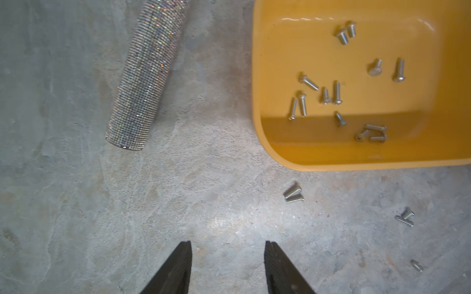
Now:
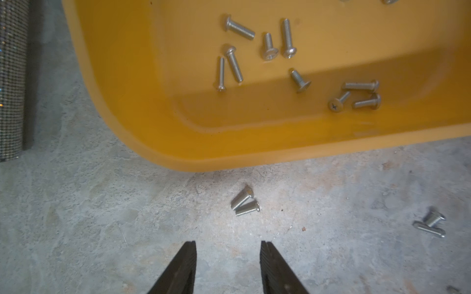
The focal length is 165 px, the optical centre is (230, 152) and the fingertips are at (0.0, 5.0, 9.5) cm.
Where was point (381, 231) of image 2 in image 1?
[376, 220]
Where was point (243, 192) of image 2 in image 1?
[293, 187]
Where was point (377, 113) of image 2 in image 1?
[383, 146]
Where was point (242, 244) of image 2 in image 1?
[286, 223]
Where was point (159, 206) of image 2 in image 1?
[234, 192]
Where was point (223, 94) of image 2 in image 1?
[291, 121]
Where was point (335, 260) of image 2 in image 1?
[345, 238]
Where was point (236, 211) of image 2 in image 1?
[286, 199]
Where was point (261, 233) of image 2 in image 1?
[300, 216]
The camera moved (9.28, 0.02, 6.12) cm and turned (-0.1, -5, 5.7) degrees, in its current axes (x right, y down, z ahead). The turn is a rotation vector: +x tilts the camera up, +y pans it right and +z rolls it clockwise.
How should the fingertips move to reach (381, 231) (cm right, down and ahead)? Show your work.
Match in image 1: (376, 220)
Lens distortion: small
With the camera's turn undone = (376, 220) rotated by (0.1, 5, -5.7) degrees = (411, 209)
Disparity in x = 411 - 381 = 30 px
Pixels from centre = 411 - 230 = 181 px
Depth = (focal length * move right - pixels from centre * move ahead) / disparity = (165 * 9.28 - 181 * 6.12) / 30 = (1531.2 - 1107.72) / 30 = 423.48 / 30 = 14.1 cm
Right of the camera ≈ 13.0 cm
Down from the camera ≈ 6.3 cm
Offset = (right, down, depth) - fingertips = (13.0, 6.3, 14.1) - (0.0, 5.0, 9.5) = (13.0, 1.3, 4.6) cm
Between the fingers? no
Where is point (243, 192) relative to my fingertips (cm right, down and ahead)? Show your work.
Match in image 1: (293, 187)
Lens distortion: small
With the camera's turn undone = (293, 187) rotated by (0.1, 5, -5.7) degrees = (313, 181)
Disparity in x = 313 - 243 = 70 px
Pixels from centre = 313 - 230 = 83 px
Depth = (focal length * move right - pixels from centre * move ahead) / disparity = (165 * 9.28 - 83 * 6.12) / 70 = (1531.2 - 507.96) / 70 = 1023.24 / 70 = 14.6 cm
Right of the camera = (x - centre x) * depth / focal length = (243 - 230) * 14.6 / 165 = 1.2 cm
Down from the camera = (y - centre y) * depth / focal length = (192 - 152) * 14.6 / 165 = 3.5 cm
Offset = (right, down, depth) - fingertips = (1.2, 3.5, 14.6) - (0.0, 5.0, 9.5) = (1.2, -1.5, 5.1) cm
Between the fingers? no
